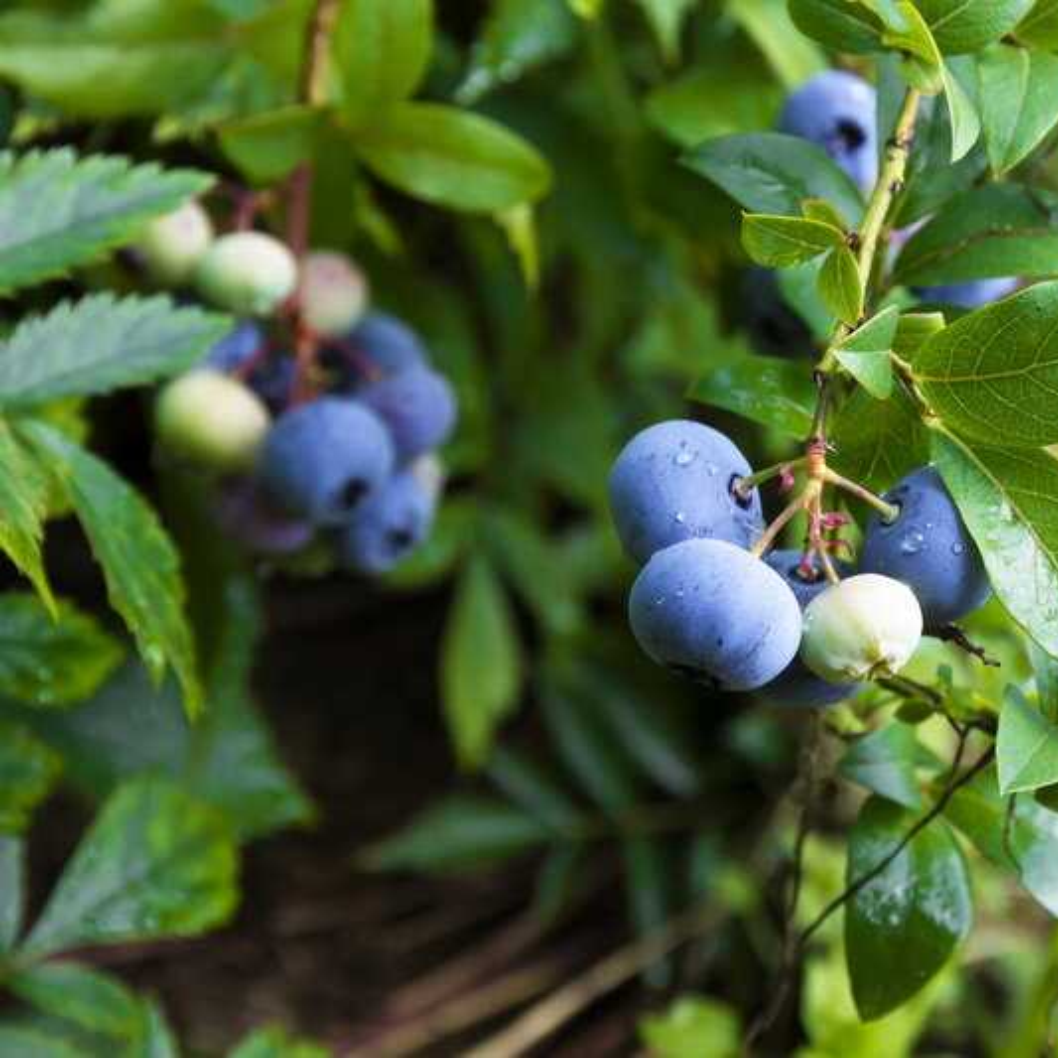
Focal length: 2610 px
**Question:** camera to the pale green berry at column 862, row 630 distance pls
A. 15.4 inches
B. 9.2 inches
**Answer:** B. 9.2 inches

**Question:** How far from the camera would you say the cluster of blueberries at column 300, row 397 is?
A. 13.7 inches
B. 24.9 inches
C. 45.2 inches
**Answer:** A. 13.7 inches

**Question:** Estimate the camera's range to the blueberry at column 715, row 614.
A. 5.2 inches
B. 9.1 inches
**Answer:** B. 9.1 inches

